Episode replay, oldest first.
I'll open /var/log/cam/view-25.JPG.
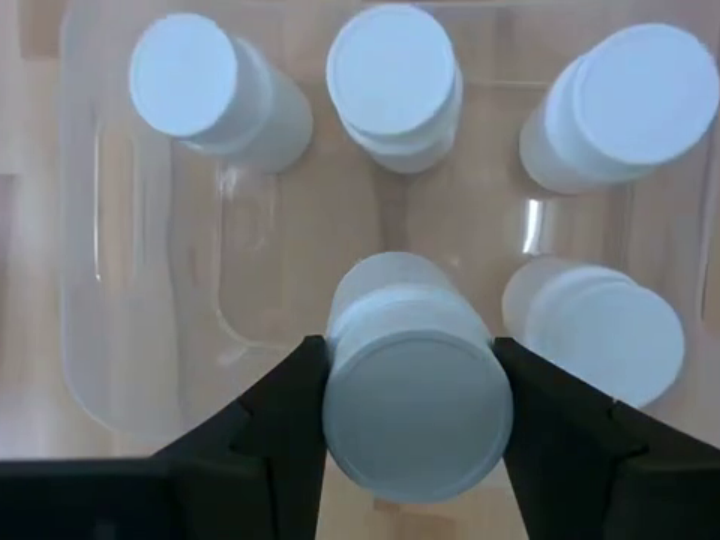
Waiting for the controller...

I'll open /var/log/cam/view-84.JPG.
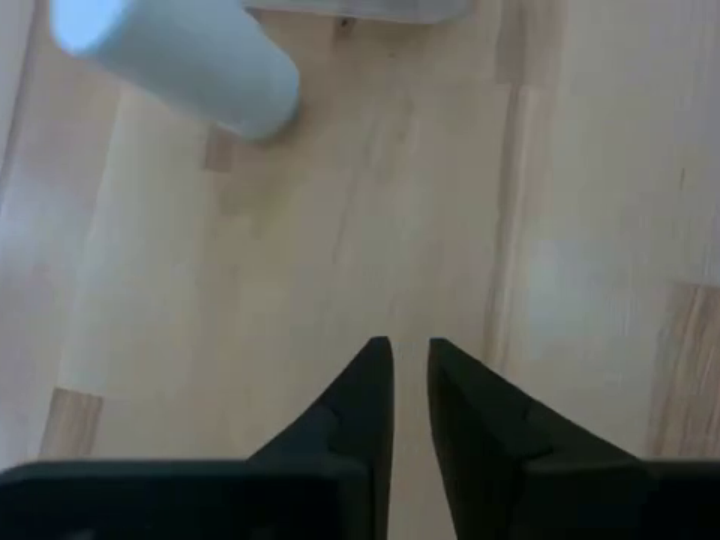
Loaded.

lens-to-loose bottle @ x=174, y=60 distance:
5.5 inches
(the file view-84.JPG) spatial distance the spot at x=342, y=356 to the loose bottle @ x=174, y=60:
4.3 inches
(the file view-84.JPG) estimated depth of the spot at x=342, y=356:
6.9 inches
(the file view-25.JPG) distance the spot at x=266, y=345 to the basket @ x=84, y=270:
4.0 inches
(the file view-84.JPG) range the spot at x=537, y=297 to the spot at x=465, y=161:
2.2 inches
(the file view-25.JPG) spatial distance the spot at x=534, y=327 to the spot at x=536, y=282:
1.0 inches
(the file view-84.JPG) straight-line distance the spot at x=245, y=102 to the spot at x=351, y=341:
3.6 inches
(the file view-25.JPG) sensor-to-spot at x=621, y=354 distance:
5.0 inches
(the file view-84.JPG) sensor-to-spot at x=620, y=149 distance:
6.7 inches
